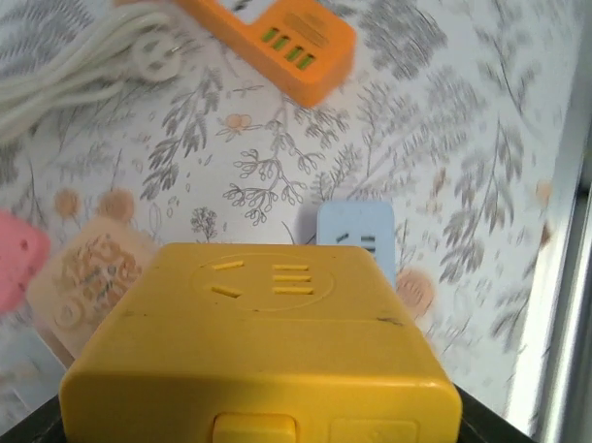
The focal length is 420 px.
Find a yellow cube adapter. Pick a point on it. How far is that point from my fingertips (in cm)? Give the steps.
Where the fingertips would meet: pixel (254, 383), depth ≈ 9.5 cm
Yellow cube adapter: pixel (257, 363), depth ≈ 6.1 cm
Ahead = object depth - fingertip depth = 6.1 - 9.5 = -3.4 cm
Right of the fingertips ≈ 0.0 cm
Down from the fingertips ≈ -1.5 cm
Straight-line distance = sqrt(ahead^2 + right^2 + down^2) = sqrt((-3.4)^2 + 0.0^2 + (-1.5)^2) = 3.7 cm
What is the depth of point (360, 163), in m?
0.277
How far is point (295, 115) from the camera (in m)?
0.291
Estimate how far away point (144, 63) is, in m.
0.288
